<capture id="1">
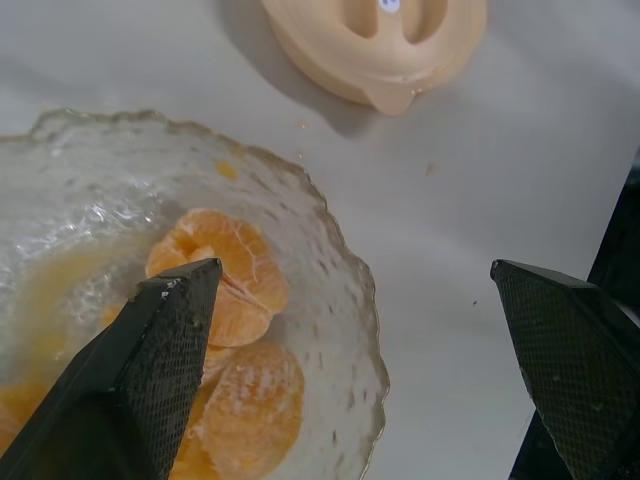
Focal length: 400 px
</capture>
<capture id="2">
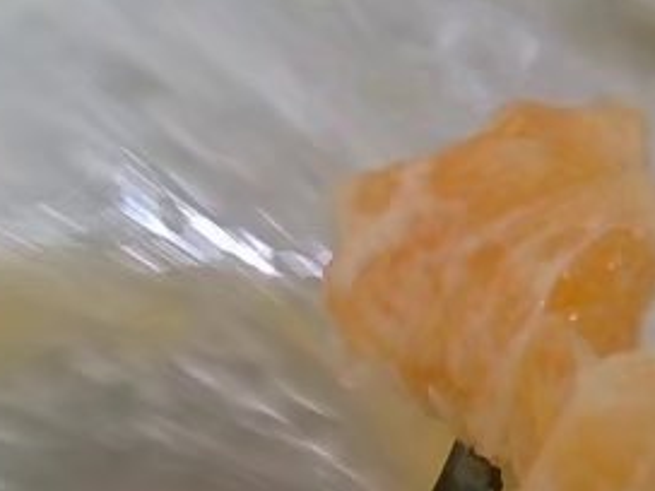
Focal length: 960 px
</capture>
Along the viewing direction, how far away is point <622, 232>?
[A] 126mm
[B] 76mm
[B]

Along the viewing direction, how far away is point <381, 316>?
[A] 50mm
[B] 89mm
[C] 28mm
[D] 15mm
[B]

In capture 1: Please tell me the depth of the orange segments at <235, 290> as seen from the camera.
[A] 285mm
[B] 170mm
[B]

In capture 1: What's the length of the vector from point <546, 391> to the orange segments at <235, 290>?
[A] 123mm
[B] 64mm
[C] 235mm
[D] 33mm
[A]

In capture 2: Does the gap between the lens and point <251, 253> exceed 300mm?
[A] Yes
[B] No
[B]

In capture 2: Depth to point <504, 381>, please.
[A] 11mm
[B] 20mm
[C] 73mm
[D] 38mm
[C]

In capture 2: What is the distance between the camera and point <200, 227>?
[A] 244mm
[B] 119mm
[B]

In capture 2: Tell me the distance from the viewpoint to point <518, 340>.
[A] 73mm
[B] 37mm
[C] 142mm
[A]

